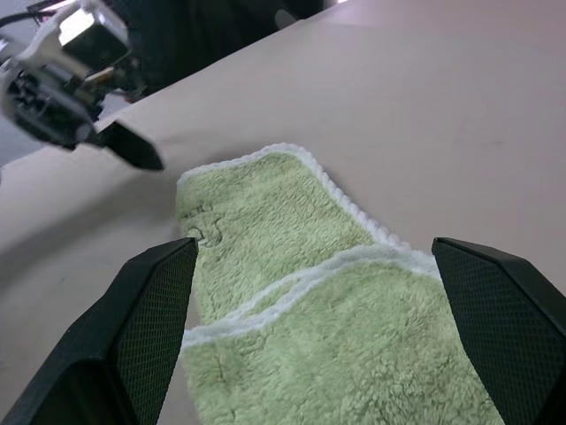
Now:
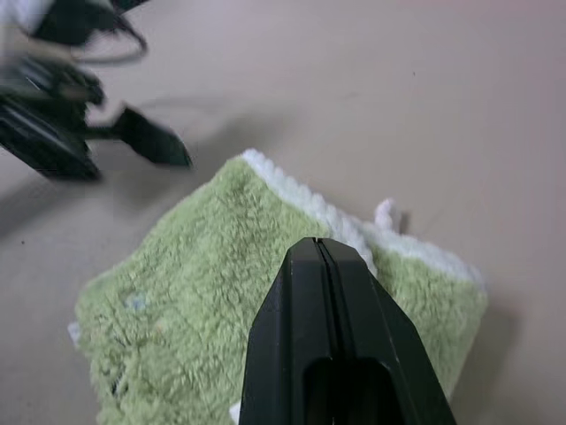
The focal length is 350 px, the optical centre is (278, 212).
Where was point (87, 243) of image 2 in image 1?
hidden
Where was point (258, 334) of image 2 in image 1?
on the gripper
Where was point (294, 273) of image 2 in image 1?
on the gripper
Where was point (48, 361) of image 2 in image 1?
hidden
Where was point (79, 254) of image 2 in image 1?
hidden
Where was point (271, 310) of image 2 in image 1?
on the gripper
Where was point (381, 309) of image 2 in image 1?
on the gripper
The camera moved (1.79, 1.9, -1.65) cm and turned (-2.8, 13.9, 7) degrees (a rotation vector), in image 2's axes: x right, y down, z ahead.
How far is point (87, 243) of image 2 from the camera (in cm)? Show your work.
In image 1: hidden, so can't triangulate
Estimated depth ≈ 22.2 cm
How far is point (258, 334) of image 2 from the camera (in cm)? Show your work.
In image 1: it moves with the camera, so can't triangulate
Estimated depth ≈ 6.6 cm
